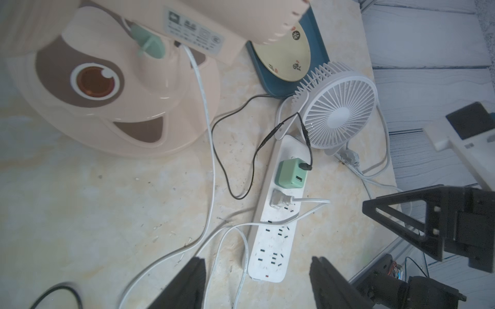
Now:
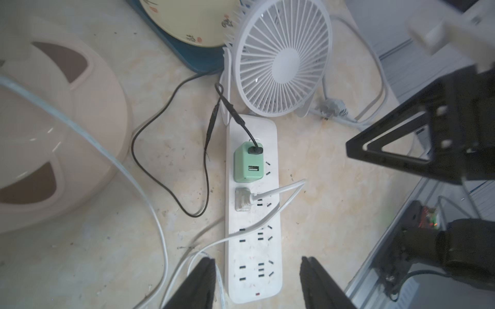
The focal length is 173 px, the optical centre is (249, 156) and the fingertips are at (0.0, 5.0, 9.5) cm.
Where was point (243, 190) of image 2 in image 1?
[280, 192]
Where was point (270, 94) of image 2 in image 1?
[319, 131]
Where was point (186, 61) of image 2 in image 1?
[265, 82]
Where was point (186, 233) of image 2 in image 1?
[226, 208]
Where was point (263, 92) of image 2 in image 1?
[316, 128]
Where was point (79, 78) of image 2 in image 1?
[200, 65]
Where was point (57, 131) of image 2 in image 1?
[176, 97]
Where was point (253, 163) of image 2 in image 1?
[299, 175]
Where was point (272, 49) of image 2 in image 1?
[336, 104]
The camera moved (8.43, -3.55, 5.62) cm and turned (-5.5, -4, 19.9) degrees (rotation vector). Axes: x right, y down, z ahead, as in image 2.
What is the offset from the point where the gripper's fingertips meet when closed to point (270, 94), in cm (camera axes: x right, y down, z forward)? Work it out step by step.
Same point in image 1: (319, 131)
Lens distortion: small
Without the rotation = (319, 131) rotated by (5.5, 4, -19.9) degrees = (319, 87)
Shift in x = 319 − 270 = 49 px
Pixels from centre = 319 − 249 = 70 px
Depth = (focal length × move right − pixels from centre × move ahead) ÷ shift = (173 × 8.43 − 70 × 5.62) ÷ 49 = (1458.39 − 393.4) ÷ 49 = 1064.99 ÷ 49 = 21.7 cm
Right of the camera ≈ 2.7 cm
Down from the camera ≈ -7.4 cm
Offset = (right, down, depth) − fingertips = (2.7, -7.4, 21.7) − (0.0, 5.0, 9.5) = (2.7, -12.4, 12.2) cm
Between the fingers? no
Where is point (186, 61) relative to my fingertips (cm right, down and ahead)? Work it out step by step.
Same point in image 1: (265, 82)
Lens distortion: small
Without the rotation = (265, 82) rotated by (5.5, 4, -19.9) degrees = (248, 58)
Shift in x = 248 − 186 = 62 px
Pixels from centre = 248 − 249 = -1 px
Depth = (focal length × move right − pixels from centre × move ahead) ÷ shift = (173 × 8.43 − (-1) × 5.62) ÷ 62 = (1458.39 − (-5.62)) ÷ 62 = 1464.01 ÷ 62 = 23.6 cm
Right of the camera ≈ -8.6 cm
Down from the camera ≈ -12.2 cm
Offset = (right, down, depth) − fingertips = (-8.6, -12.2, 23.6) − (0.0, 5.0, 9.5) = (-8.6, -17.2, 14.1) cm
Between the fingers? no
